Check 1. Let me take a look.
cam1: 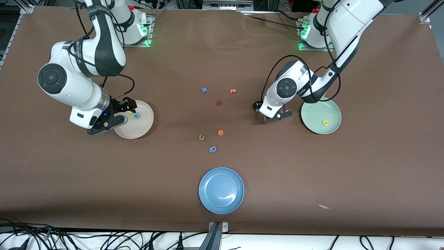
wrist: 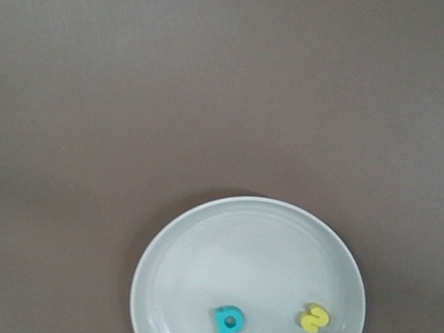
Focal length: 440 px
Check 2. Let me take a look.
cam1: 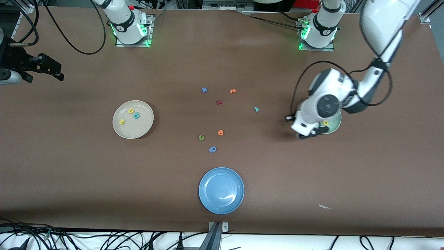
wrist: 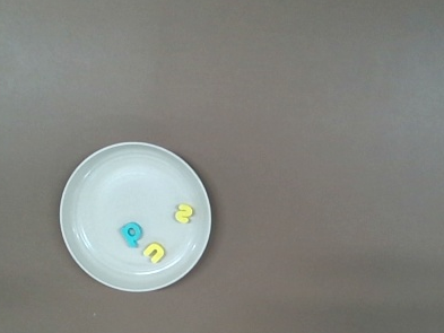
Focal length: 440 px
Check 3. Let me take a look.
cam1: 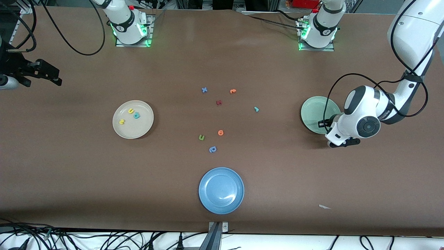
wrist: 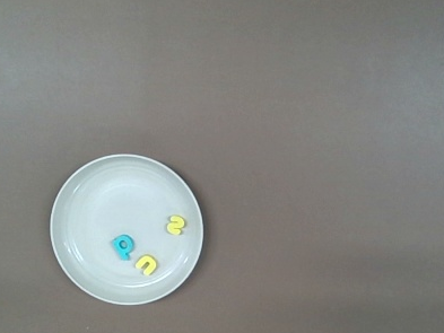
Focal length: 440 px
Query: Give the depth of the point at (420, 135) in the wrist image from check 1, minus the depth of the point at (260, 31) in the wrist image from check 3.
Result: -8 in.
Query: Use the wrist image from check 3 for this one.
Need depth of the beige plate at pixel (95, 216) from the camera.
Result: 22 in.
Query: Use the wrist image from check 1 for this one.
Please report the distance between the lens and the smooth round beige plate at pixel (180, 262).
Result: 15 in.
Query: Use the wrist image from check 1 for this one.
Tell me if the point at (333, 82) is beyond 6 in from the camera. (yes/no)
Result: Yes.
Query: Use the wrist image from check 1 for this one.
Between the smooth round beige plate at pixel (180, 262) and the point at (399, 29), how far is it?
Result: 10 in.
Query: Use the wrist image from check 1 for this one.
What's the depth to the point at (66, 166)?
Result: 15 in.
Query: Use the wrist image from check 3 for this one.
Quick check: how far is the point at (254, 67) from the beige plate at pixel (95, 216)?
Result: 11 in.
